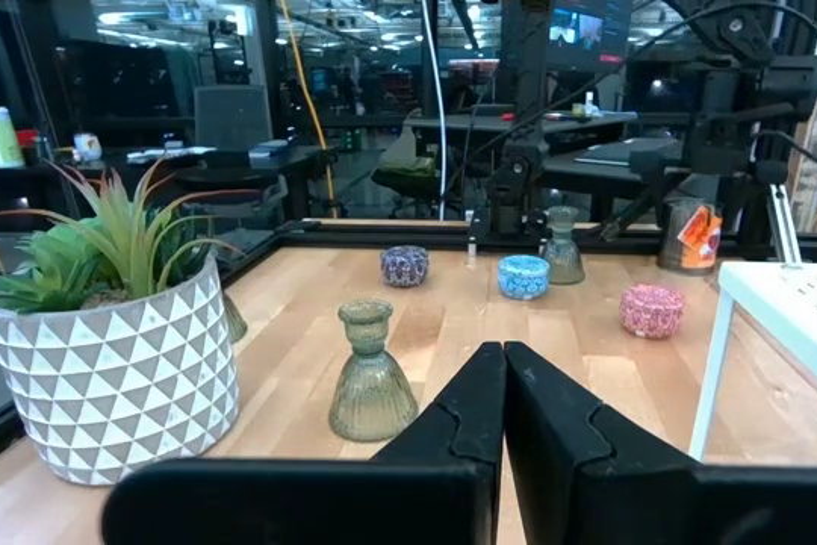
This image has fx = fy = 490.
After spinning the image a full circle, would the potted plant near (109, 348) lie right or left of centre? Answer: Left.
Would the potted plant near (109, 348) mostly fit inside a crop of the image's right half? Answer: No.
